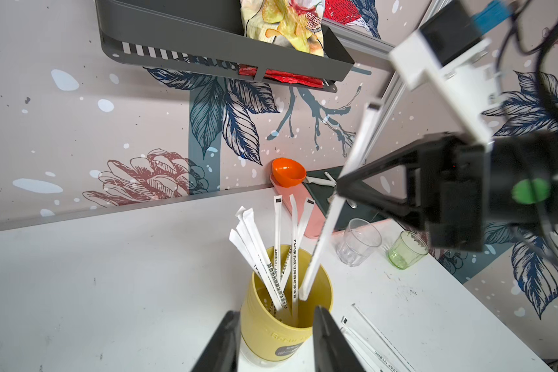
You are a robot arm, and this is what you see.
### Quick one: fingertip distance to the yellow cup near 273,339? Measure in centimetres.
21.3

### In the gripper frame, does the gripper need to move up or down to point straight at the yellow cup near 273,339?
down

